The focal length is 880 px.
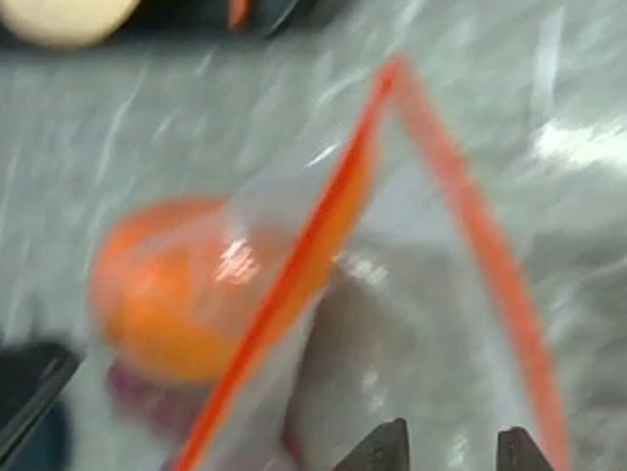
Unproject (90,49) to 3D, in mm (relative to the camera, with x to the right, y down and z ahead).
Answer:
(-114, -96, 502)

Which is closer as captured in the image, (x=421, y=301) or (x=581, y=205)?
(x=581, y=205)

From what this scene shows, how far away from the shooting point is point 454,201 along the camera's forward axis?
32.3cm

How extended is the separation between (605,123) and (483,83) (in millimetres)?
53

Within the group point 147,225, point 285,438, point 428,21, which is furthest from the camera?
point 285,438

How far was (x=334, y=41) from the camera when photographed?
37.0cm

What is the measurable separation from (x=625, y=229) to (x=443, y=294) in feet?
0.260

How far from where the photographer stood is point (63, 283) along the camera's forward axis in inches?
20.99

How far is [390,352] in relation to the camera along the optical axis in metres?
0.346

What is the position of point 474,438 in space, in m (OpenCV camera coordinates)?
(0.059, 0.075, 0.314)

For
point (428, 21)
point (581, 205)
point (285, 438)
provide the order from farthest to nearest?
point (285, 438)
point (428, 21)
point (581, 205)

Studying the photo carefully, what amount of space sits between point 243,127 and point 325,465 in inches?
6.12

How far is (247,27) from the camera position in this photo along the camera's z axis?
389 millimetres

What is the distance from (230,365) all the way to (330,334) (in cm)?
4.9

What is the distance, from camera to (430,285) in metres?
0.331

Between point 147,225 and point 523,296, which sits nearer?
point 523,296

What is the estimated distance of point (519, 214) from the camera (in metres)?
0.301

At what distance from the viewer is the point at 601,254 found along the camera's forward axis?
27.7cm

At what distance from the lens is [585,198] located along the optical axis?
0.924ft

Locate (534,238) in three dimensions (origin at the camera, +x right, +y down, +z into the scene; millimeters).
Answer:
(76, 1, 297)

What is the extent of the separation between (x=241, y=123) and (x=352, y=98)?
0.070 metres

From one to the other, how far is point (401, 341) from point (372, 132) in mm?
83
